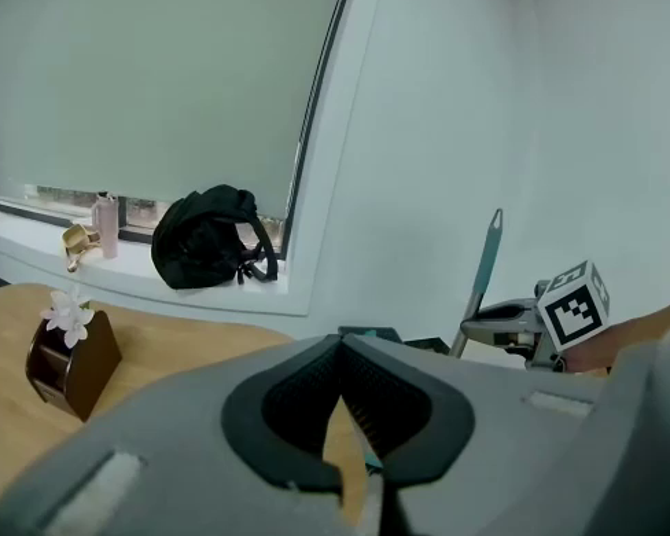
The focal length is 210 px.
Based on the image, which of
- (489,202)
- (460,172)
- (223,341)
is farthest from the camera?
(489,202)

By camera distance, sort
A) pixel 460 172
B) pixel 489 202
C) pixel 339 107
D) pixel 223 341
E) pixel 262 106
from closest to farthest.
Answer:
1. pixel 223 341
2. pixel 339 107
3. pixel 262 106
4. pixel 460 172
5. pixel 489 202

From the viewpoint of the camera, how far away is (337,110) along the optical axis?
558 mm

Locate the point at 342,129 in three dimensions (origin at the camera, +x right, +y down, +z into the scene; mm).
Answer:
(25, -452, 591)

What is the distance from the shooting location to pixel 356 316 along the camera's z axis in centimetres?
93.9

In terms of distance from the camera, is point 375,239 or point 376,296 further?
point 376,296

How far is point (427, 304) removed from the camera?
1.044 metres

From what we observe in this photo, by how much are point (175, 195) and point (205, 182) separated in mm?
149

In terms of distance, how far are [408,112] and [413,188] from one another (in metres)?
0.302

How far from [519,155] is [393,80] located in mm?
835

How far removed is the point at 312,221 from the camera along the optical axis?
700 mm

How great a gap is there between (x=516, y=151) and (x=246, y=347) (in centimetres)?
147.4

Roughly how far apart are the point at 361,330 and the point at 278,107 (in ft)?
3.201

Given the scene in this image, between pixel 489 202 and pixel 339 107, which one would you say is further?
pixel 489 202

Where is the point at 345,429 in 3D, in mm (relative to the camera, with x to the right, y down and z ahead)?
(17, 280, 321)

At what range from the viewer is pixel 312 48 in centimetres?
58.7

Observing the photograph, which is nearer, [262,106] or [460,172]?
[262,106]

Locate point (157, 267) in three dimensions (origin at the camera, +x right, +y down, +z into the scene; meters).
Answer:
(-0.597, 0.016, 0.580)

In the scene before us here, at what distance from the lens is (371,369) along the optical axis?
0.285 feet

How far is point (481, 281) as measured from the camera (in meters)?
0.261

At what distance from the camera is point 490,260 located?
246mm

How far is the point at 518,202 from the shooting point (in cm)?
83.5

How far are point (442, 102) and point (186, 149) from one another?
1.076 meters
